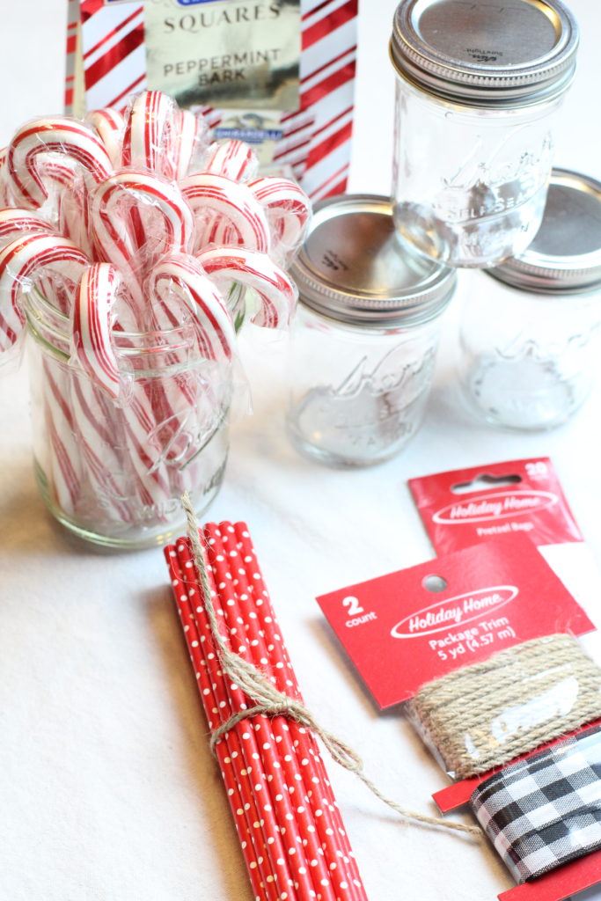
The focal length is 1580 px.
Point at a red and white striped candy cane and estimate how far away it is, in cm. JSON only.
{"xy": [111, 384], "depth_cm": 67.2}
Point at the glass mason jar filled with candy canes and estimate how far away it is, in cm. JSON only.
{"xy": [126, 429], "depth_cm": 72.5}
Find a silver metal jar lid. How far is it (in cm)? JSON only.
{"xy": [368, 267], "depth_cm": 79.2}
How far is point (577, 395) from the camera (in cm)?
88.1
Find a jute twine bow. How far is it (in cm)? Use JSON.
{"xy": [281, 700], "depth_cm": 69.2}
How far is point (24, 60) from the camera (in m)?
1.05
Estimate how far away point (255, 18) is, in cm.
87.1
